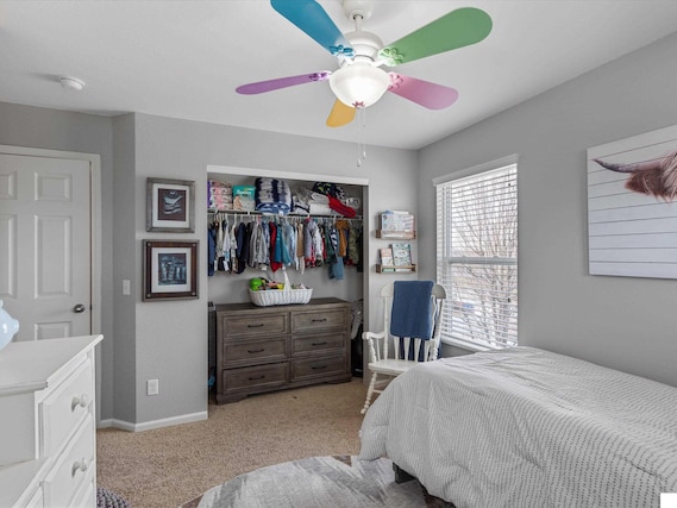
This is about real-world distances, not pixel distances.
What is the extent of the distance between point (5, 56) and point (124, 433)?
2.54 m

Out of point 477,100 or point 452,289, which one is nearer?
point 477,100

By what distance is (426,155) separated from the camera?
378 centimetres

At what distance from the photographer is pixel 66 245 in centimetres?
282

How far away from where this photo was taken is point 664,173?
1879 mm

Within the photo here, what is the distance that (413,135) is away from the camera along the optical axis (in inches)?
134

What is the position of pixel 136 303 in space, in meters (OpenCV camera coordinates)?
(-1.55, 0.38, 2.86)

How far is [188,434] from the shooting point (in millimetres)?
2772

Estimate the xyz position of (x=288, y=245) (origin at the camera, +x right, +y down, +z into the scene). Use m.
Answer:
(-0.49, -0.08, 3.70)

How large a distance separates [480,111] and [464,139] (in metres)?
0.41

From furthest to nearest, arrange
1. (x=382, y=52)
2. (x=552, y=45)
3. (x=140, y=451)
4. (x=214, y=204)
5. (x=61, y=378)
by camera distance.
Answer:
(x=214, y=204), (x=140, y=451), (x=552, y=45), (x=382, y=52), (x=61, y=378)

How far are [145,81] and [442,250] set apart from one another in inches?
108

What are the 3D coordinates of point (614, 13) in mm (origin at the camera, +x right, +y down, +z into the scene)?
(1244, -1083, 1697)

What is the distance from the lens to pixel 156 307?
9.58ft

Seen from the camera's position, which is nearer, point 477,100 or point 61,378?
point 61,378

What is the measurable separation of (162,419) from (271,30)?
9.26 feet

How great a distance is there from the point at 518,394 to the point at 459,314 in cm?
177

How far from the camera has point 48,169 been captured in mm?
2769

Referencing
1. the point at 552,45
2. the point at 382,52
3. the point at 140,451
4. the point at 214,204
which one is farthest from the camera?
the point at 214,204

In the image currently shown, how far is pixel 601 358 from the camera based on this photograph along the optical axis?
86.1 inches

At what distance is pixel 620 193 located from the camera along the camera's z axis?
2.07 metres

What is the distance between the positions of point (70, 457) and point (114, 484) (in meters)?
1.24
